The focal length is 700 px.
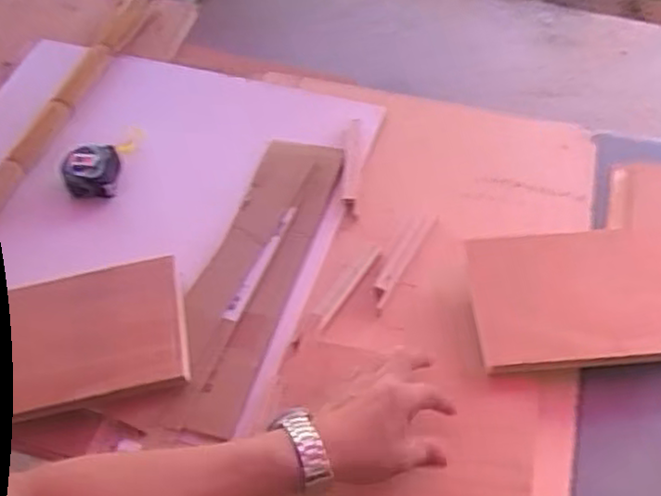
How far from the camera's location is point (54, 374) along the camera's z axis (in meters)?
0.67

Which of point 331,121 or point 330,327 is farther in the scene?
point 331,121

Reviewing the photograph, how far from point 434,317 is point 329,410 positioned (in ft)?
0.59

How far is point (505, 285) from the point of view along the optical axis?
27.87 inches

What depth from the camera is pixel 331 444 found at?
0.56 metres

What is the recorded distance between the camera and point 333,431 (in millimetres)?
561

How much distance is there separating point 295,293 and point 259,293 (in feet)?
0.12

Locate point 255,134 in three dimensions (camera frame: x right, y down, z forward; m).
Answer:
(-0.099, -0.151, 0.925)

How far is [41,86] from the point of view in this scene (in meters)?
0.93

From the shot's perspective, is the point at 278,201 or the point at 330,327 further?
the point at 278,201

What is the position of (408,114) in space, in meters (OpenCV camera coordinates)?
(0.100, -0.170, 0.891)

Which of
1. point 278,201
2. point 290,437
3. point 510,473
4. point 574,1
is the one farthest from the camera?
point 574,1

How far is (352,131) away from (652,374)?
1.399 ft

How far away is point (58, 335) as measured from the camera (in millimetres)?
684

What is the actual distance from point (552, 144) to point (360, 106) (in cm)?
24.2

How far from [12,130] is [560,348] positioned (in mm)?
760

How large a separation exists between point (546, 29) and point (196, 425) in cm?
194.6

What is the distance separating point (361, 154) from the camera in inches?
33.50

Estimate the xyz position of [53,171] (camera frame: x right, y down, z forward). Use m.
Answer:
(-0.311, -0.086, 0.785)

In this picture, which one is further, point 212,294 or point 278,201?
point 278,201

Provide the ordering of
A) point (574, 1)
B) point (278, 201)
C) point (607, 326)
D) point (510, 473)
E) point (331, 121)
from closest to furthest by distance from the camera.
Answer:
point (510, 473) < point (607, 326) < point (278, 201) < point (331, 121) < point (574, 1)

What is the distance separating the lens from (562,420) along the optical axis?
640 millimetres

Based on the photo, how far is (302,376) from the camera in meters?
0.66
